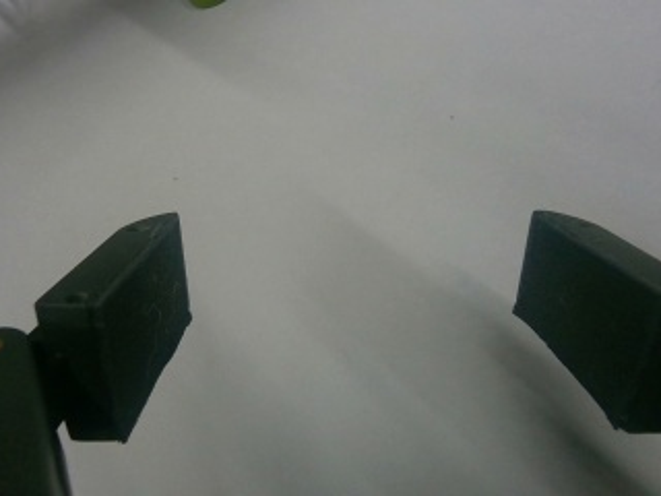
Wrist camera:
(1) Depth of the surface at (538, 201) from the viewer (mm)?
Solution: 131 millimetres
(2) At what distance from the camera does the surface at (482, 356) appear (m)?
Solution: 0.117 metres
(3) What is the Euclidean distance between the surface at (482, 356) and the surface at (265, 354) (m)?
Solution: 0.062 metres
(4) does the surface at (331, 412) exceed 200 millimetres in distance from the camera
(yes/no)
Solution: no
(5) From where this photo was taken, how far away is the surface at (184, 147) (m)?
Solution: 0.190 metres
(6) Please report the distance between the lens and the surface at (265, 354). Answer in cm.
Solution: 13.6 centimetres
